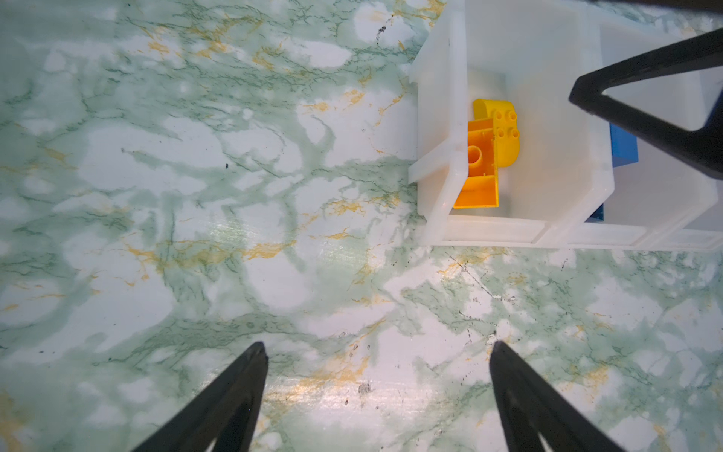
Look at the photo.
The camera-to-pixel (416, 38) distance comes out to 24.7 cm.
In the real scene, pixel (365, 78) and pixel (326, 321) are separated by 19.8 cm, point to point.
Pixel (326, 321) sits 19.8 cm from the camera.
